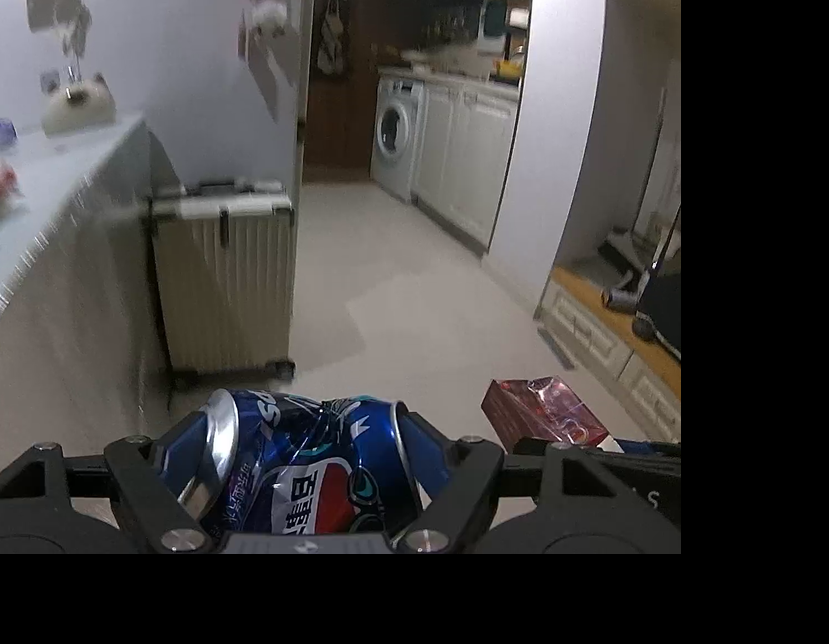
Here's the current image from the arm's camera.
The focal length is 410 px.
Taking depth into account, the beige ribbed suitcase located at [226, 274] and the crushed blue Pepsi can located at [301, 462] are 0.92 metres apart.
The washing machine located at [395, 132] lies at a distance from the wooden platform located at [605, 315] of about 1.96 metres.
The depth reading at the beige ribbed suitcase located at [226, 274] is 0.99 metres.
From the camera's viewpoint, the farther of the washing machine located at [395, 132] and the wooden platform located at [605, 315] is the washing machine.
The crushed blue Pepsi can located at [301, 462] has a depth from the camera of 0.11 metres.
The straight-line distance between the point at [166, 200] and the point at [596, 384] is 1.58 metres.
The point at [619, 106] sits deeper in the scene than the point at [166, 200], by 0.31 metres.
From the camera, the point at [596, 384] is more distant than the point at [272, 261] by 0.32 metres.
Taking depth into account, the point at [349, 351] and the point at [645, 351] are 1.07 metres apart.
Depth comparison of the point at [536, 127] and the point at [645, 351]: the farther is the point at [536, 127].
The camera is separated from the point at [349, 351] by 1.38 metres.
